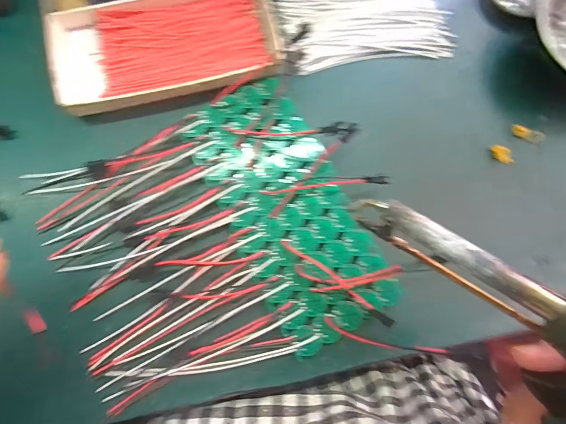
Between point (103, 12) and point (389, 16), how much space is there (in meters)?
0.259

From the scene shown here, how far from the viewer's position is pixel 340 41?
0.310 metres

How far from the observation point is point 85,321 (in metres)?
0.255

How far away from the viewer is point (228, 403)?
0.266 metres

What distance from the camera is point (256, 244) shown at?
27.0 cm

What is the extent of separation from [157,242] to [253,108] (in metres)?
0.140

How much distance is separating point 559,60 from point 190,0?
1.027ft

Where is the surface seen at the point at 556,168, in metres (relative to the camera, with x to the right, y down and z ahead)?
(0.235, -0.038, 0.308)

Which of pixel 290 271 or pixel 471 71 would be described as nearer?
pixel 290 271

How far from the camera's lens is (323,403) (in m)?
0.256

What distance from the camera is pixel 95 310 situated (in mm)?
257

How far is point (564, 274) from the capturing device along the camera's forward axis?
0.294 meters

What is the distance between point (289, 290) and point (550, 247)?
224mm

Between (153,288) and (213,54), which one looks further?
(213,54)

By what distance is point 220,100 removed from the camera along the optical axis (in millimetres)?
286

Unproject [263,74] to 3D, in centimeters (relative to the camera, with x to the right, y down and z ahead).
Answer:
(-1.8, -11.9, 28.9)

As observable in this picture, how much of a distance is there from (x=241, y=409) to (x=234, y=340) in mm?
55

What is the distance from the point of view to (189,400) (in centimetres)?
25.2

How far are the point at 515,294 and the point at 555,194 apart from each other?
7.91 inches

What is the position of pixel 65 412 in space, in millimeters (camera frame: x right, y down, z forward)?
(-158, 144, 238)
